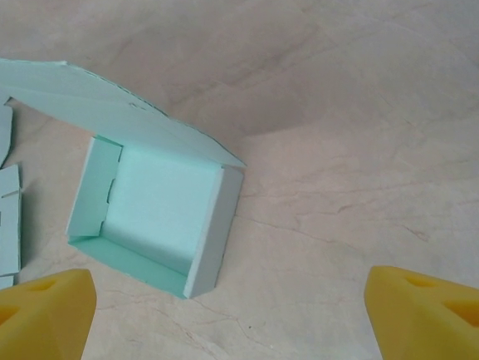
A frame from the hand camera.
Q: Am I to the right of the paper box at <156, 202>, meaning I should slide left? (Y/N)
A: Y.
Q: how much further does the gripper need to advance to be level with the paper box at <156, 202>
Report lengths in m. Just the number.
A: 0.20
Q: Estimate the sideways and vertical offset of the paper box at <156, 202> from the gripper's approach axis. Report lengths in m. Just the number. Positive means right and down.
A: (-0.07, 0.10)
